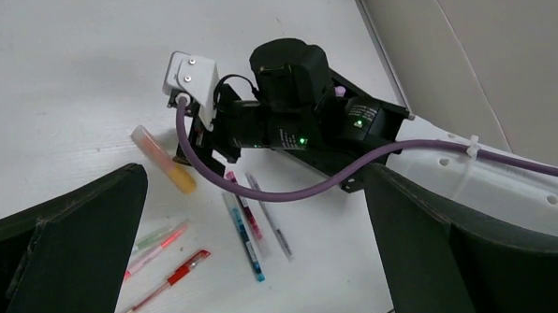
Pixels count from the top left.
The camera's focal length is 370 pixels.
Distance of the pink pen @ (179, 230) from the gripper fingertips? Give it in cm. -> Around 38.4 cm to the pink pen @ (179, 230).
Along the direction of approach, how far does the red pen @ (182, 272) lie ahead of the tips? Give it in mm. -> 74 mm from the fingertips.
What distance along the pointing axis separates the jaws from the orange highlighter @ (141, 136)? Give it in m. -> Roughly 0.238 m ahead of the tips.
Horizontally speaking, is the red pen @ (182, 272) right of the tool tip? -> no
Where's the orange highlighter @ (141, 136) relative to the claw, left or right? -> Pretty sure it's left.
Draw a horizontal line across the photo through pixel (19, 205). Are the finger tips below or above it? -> In the photo, the finger tips are above pixel (19, 205).
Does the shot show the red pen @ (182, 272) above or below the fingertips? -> The red pen @ (182, 272) appears below the fingertips in the shot.
